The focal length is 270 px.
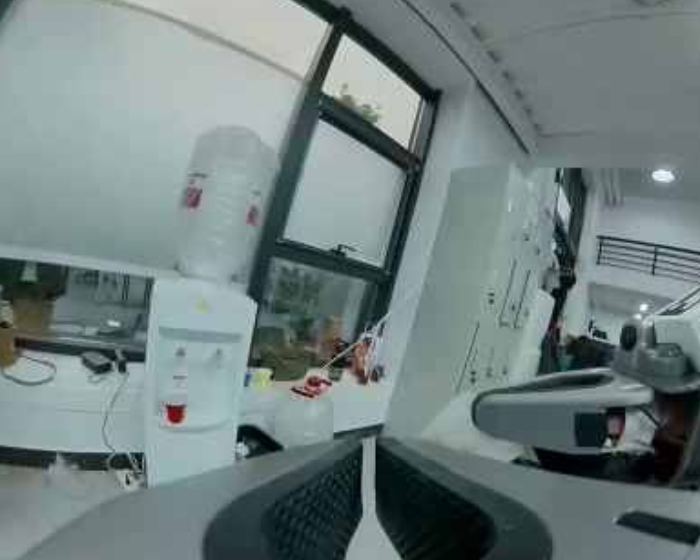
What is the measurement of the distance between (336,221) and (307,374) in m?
0.935

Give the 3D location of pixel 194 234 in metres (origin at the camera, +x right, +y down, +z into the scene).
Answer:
(-0.448, -0.138, 0.743)

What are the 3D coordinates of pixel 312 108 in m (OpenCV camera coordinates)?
(-0.214, -0.966, 1.438)

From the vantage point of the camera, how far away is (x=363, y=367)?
1.607 m

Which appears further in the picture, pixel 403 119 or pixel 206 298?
pixel 403 119

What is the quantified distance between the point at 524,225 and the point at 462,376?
3.461ft

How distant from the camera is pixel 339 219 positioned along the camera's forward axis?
1706mm

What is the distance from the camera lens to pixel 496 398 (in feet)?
0.468

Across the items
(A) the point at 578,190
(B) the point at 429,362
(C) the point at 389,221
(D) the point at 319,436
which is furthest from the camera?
(A) the point at 578,190

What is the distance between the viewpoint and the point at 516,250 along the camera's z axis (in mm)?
1578

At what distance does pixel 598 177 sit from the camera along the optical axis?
5526 millimetres

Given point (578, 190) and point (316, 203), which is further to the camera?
point (578, 190)

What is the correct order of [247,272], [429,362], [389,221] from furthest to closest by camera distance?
1. [389,221]
2. [429,362]
3. [247,272]

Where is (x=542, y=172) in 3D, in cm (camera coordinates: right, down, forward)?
(230.7, -136.8, 284.9)

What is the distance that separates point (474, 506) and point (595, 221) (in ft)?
29.772

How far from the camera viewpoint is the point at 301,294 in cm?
166.9

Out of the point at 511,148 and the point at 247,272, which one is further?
the point at 511,148

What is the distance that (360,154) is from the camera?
67.19 inches

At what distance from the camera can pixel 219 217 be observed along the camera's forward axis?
29.99 inches

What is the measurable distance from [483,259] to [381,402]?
1.089 m

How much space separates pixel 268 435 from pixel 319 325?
31.36 inches

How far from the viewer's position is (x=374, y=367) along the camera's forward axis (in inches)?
65.18

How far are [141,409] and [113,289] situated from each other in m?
0.639
